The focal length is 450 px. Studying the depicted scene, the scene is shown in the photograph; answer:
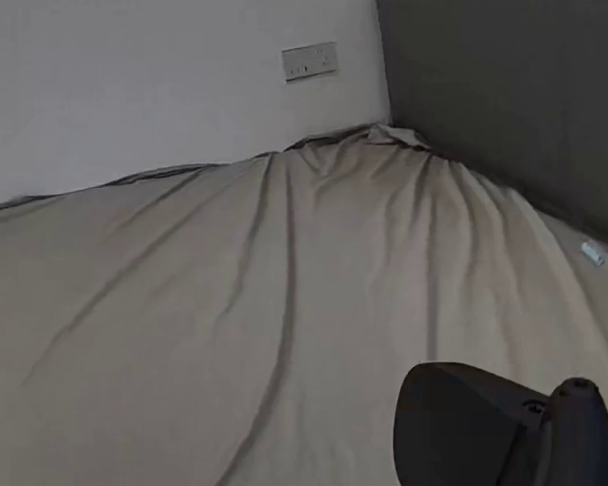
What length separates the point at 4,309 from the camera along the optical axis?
2.312ft

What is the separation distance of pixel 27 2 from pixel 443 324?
1261mm

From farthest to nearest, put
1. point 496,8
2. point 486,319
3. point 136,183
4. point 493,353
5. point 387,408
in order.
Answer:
point 136,183 > point 496,8 > point 486,319 > point 493,353 > point 387,408

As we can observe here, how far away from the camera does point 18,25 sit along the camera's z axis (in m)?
0.955

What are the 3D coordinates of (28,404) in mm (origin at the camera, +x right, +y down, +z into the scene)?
(-354, 243, 514)

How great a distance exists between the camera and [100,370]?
588 mm

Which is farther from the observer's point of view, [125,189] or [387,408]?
[125,189]

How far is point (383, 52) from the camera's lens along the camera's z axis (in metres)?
1.335

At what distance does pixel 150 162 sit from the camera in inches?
50.38

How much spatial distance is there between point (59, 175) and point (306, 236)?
0.820 m

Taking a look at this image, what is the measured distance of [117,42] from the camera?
3.558 feet

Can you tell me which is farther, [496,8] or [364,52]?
[364,52]

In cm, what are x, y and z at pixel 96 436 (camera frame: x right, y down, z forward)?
(-23.4, 25.0, 48.4)

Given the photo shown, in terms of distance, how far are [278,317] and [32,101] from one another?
97.7 cm

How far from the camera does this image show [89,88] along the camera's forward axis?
1114mm

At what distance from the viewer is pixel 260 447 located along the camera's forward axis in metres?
0.485

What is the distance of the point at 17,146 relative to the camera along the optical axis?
1.113 meters

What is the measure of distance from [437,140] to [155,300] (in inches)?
34.44

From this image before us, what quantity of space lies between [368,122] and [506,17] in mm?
708

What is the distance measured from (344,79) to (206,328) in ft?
3.229

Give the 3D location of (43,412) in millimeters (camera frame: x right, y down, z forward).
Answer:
(-324, 245, 506)

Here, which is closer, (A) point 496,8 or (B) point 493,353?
(B) point 493,353

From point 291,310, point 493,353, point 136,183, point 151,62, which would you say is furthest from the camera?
point 136,183
